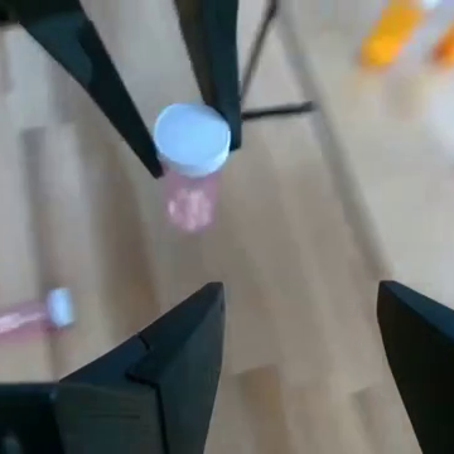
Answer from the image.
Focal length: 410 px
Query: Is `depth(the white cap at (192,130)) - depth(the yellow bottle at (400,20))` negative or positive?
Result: Negative
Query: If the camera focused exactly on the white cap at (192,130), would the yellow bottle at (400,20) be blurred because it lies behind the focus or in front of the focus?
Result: Behind the focus
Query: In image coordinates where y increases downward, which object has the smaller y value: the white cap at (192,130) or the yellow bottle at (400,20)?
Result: The yellow bottle
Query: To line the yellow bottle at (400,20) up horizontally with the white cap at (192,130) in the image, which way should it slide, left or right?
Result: Left
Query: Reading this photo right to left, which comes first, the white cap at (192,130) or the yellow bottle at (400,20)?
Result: The yellow bottle
